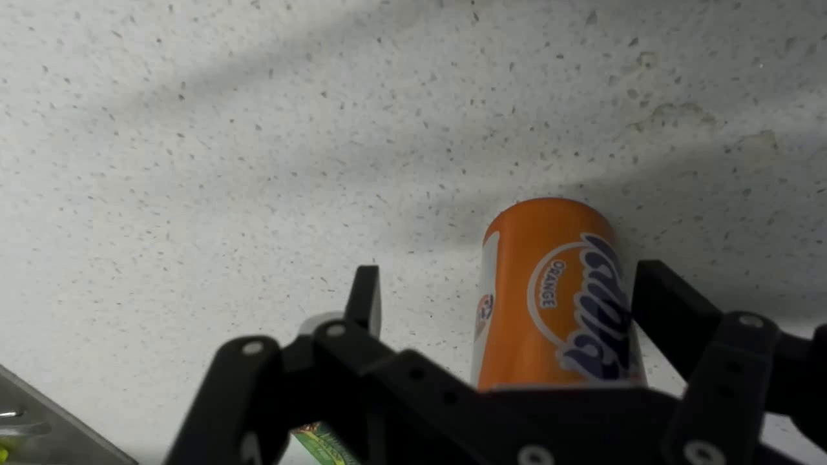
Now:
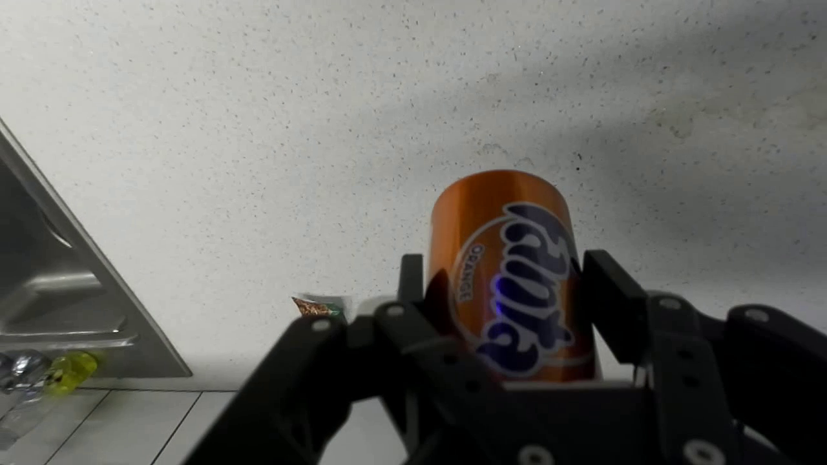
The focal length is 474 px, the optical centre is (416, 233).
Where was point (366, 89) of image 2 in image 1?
out of view
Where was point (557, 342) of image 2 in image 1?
moved
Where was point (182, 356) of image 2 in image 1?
[117, 445]
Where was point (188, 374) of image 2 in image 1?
[132, 463]
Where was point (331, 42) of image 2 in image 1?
out of view
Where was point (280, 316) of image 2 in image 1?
hidden
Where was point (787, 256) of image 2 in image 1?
out of view
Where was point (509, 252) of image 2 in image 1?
moved
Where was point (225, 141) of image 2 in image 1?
[64, 133]
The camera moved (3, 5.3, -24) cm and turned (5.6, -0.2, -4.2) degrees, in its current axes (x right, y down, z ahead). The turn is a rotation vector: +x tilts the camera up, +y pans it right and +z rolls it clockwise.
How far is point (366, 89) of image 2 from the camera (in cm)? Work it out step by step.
In image 1: out of view, so can't triangulate
Depth ≈ 39.2 cm
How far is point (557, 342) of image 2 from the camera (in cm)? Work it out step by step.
In image 1: it moved, so can't triangulate
Depth ≈ 12.9 cm
